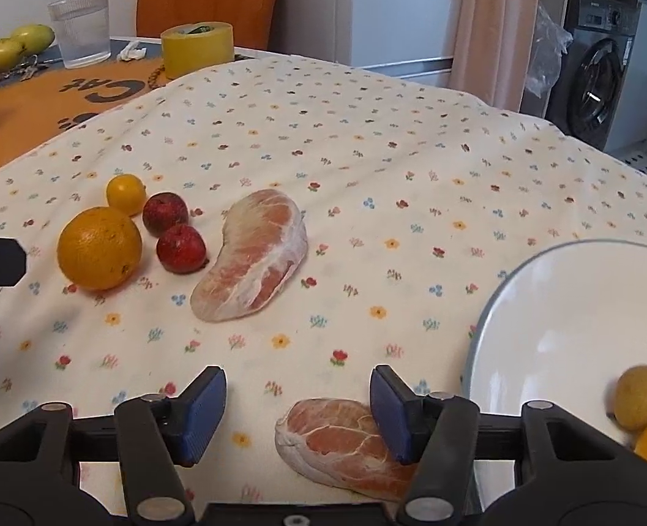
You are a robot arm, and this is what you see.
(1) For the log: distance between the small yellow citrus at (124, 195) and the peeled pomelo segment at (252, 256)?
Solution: Approximately 9.8 cm.
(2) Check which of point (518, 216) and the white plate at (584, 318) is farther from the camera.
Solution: Point (518, 216).
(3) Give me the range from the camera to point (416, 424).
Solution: Approximately 9.7 cm.
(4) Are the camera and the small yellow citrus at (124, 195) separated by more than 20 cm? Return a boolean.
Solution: True
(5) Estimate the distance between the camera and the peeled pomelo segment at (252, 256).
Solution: Approximately 20.8 cm.
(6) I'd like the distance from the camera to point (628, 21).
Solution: Approximately 132.3 cm.
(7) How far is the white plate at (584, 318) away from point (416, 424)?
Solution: Approximately 13.2 cm.
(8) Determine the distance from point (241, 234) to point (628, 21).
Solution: Approximately 192.3 cm.
